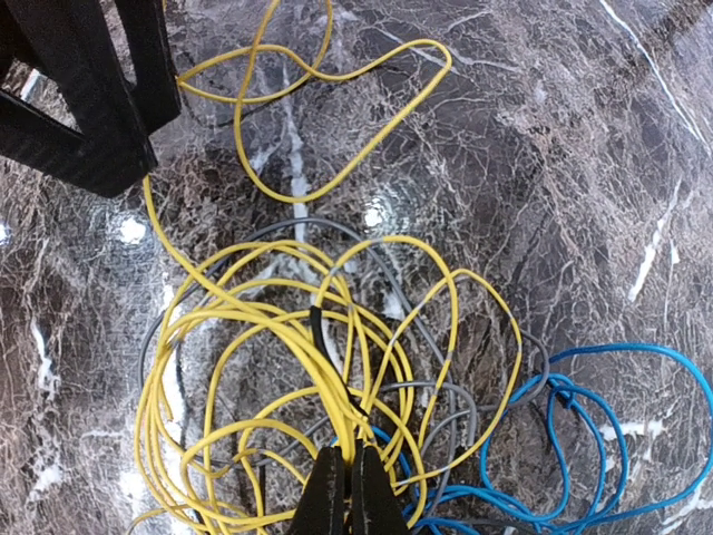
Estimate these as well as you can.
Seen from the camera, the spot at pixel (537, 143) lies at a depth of 14.2 centimetres.
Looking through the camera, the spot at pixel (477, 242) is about 13.0 centimetres away.
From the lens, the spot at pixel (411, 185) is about 13.4 centimetres away.
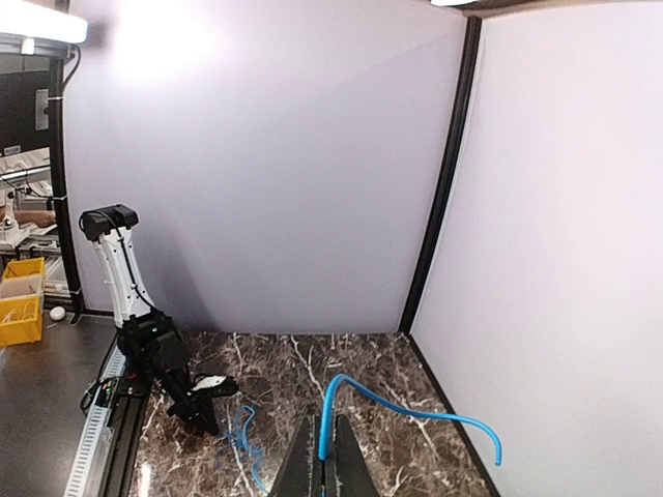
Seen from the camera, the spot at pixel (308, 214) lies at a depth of 90.5 centimetres.
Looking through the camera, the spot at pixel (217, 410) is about 69.9 centimetres away.
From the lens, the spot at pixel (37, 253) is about 110.4 centimetres away.
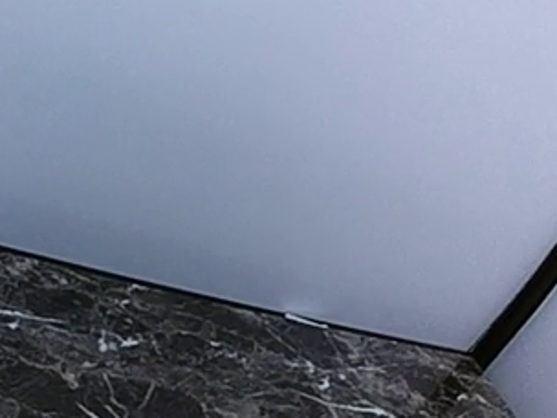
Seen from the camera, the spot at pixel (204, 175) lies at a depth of 60.2 centimetres.
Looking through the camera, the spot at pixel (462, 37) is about 63.7 centimetres away.
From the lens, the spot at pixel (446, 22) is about 61.9 centimetres away.
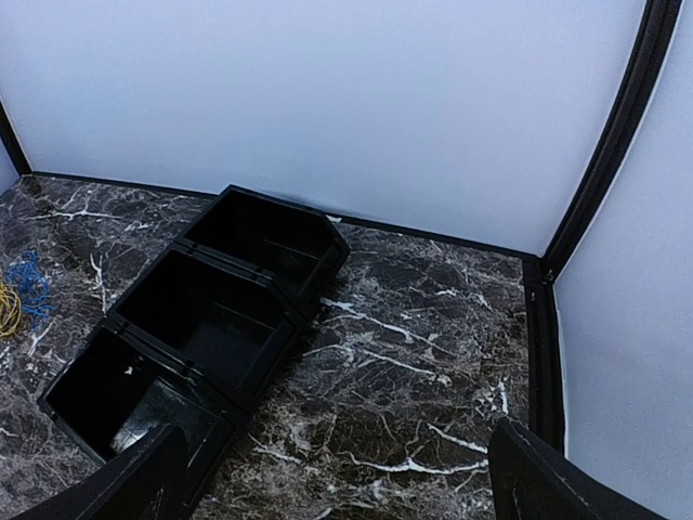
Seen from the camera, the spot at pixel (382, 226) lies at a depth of 54.7 centimetres.
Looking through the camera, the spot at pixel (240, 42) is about 41.7 centimetres away.
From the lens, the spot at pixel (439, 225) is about 55.1 centimetres away.
